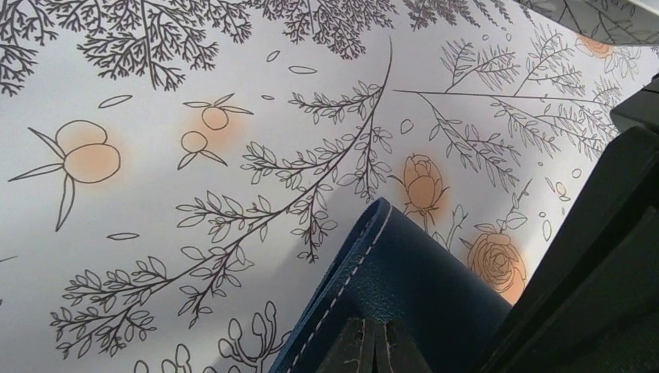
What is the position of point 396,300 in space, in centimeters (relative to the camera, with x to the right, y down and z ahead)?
(1.7, 2.9, 10.8)

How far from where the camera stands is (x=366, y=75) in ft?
0.47

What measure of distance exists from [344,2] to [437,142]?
0.06 m

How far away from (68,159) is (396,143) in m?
0.09

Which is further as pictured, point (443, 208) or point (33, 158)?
point (443, 208)

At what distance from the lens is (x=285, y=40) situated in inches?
5.28

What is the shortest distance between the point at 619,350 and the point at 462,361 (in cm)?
4.8

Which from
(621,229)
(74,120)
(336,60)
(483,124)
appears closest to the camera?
(621,229)

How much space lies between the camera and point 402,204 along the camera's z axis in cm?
13.4

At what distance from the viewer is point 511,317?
0.307 ft

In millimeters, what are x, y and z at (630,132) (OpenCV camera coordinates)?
(66, -12, 89)

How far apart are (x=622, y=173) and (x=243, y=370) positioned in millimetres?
92

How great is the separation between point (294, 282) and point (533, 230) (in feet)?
0.32

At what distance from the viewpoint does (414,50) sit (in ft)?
0.52

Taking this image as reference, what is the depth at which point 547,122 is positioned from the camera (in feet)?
0.60

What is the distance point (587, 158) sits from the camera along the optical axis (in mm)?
189

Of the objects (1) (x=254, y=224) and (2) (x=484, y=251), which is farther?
(2) (x=484, y=251)

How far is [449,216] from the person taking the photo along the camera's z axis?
0.14 m

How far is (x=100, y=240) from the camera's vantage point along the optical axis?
0.10 m

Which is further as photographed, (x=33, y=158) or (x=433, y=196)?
(x=433, y=196)

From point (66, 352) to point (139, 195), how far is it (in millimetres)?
34

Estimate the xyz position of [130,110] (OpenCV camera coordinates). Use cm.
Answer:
(-4.7, -1.8, 10.7)

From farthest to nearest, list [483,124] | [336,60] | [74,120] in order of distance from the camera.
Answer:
[483,124]
[336,60]
[74,120]
